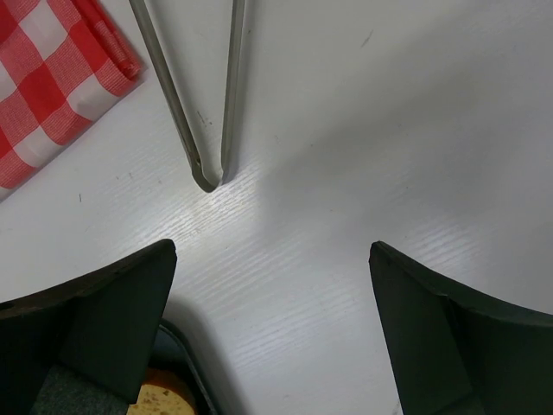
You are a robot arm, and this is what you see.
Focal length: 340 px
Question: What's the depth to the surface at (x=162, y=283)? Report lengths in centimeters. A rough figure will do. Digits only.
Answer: 14

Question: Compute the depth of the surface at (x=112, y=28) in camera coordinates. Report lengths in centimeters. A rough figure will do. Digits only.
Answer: 23

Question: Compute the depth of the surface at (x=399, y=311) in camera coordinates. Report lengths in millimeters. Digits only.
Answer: 112

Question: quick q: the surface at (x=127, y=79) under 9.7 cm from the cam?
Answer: no

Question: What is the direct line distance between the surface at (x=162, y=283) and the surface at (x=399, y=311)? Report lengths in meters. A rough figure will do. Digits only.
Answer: 0.09

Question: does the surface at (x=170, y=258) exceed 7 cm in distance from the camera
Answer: yes

